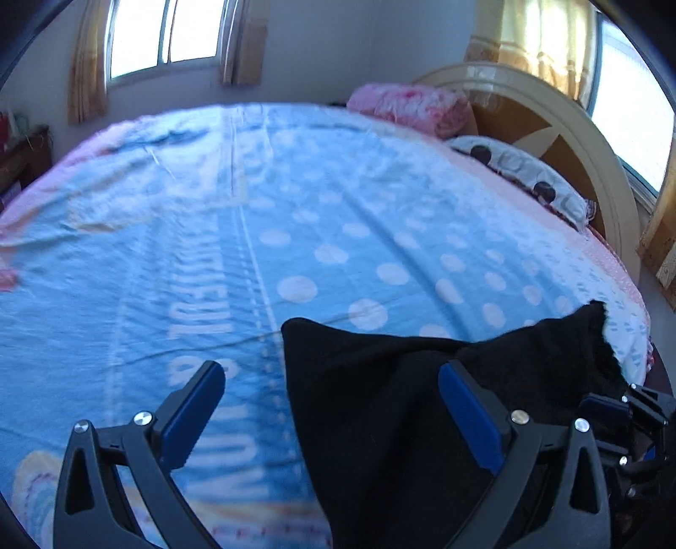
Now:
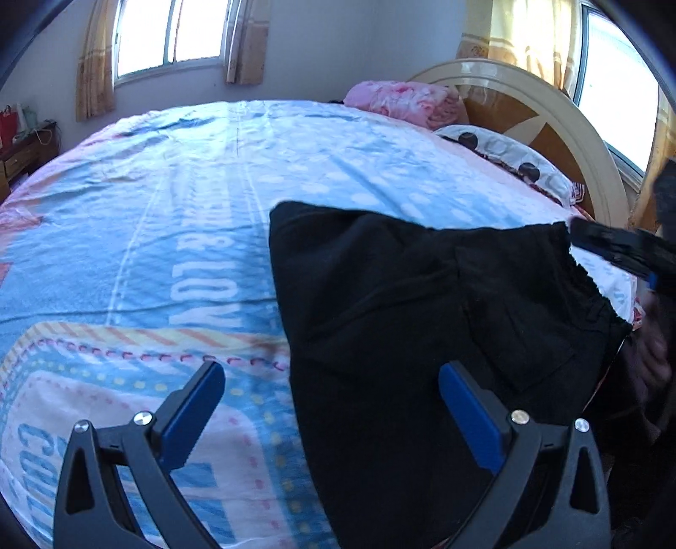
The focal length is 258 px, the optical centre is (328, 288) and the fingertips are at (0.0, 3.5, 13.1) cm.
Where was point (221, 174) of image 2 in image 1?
[212, 228]
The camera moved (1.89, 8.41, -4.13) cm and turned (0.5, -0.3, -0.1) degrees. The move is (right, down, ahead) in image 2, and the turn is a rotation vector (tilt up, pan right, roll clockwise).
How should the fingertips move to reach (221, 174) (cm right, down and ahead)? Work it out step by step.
In image 1: (212, 228)
Lens distortion: too large to triangulate
Depth by eye ~ 27.8 cm
Right of the camera ~ -13.4 cm
Down from the camera ~ -14.2 cm
Offset = (right, down, depth) - fingertips = (-13.4, -14.2, 27.8) - (0.0, 3.5, 13.1) = (-13.4, -17.7, 14.7) cm
Between the fingers? no
